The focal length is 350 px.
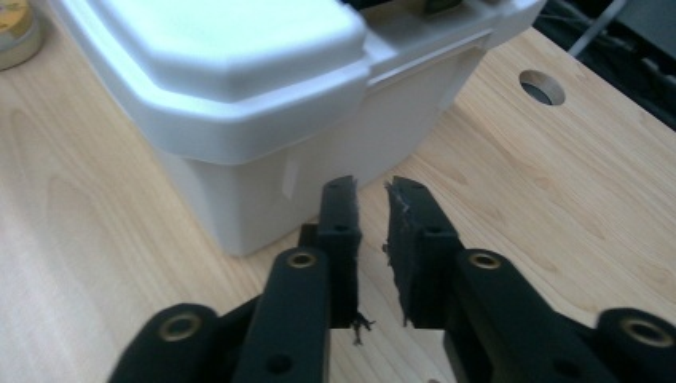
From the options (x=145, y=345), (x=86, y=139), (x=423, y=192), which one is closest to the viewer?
(x=145, y=345)

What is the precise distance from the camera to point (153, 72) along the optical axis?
3.67 inches

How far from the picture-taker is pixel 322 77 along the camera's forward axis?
0.11 metres

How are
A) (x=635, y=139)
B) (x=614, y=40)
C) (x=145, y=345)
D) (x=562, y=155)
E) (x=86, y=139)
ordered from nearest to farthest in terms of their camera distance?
(x=145, y=345), (x=86, y=139), (x=562, y=155), (x=635, y=139), (x=614, y=40)

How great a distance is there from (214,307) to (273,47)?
14.2 cm

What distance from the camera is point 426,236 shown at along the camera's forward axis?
0.07 meters

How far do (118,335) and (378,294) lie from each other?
0.14m

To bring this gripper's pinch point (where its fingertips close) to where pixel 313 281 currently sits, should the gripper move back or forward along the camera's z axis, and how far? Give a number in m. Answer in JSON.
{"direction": "back", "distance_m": 0.047}

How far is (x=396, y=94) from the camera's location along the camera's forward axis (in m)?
0.17

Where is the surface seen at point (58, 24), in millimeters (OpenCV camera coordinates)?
(-210, -126, 259)

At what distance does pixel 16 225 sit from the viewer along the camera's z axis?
183 mm

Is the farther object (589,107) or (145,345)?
(589,107)

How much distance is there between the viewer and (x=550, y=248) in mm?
246

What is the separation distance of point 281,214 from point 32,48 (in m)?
0.22

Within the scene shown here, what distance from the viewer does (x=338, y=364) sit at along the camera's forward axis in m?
0.18

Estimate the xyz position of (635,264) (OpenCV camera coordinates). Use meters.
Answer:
(0.221, 0.053, 0.254)

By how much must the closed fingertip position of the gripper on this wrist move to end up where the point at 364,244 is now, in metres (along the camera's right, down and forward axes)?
(0.008, 0.025, 0.107)

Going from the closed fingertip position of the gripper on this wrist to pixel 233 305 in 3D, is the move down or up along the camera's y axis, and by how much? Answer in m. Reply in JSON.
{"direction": "down", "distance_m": 0.053}

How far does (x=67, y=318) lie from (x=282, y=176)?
5.06 inches

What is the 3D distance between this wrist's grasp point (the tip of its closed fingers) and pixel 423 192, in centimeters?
2.5

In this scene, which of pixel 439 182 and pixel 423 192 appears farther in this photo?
pixel 439 182

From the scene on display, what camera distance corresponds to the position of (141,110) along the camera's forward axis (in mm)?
97

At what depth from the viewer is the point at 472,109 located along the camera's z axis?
1.000ft

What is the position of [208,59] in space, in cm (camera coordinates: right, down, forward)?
(-3.3, -3.4, 8.9)

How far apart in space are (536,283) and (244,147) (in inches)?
8.54

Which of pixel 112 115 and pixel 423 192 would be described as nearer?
pixel 423 192

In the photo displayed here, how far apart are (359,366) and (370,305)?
0.03 metres
